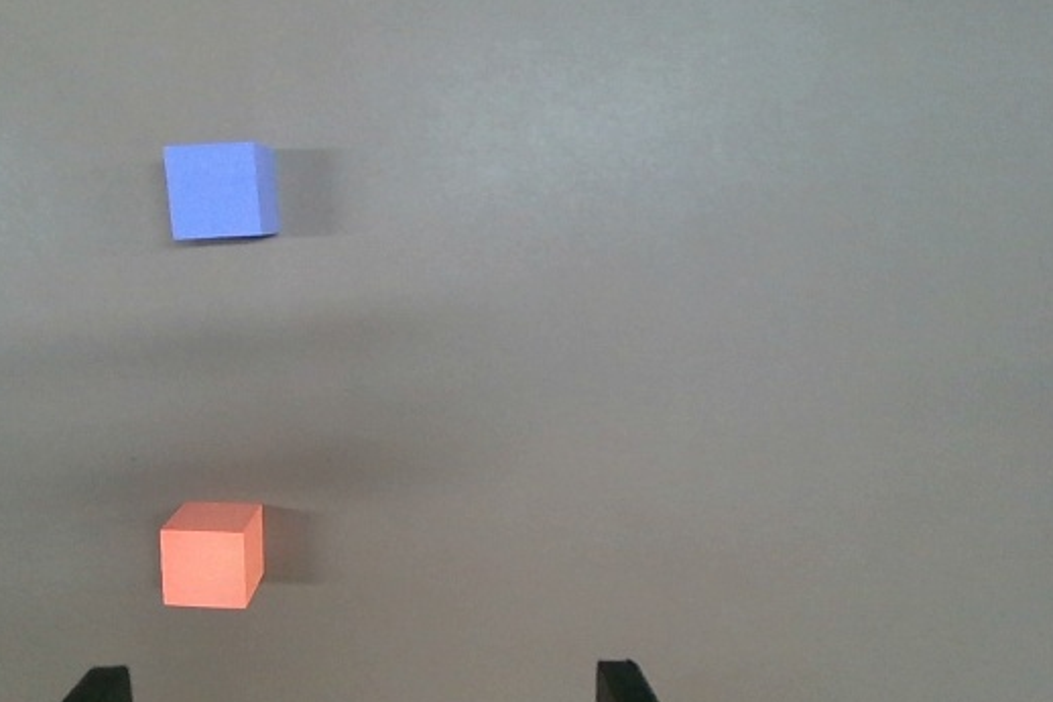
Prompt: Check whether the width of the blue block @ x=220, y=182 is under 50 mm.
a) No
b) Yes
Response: a

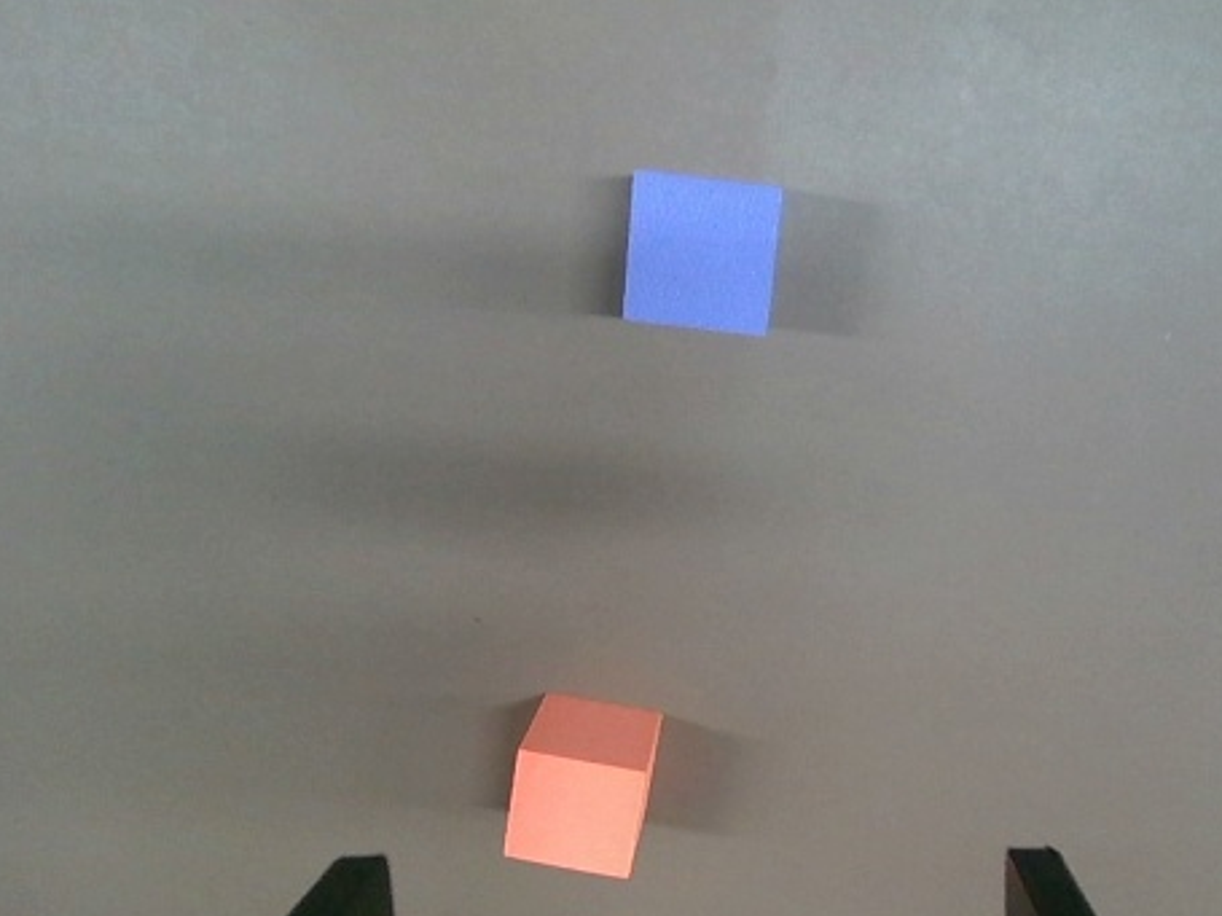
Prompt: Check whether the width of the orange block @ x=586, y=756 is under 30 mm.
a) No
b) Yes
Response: a

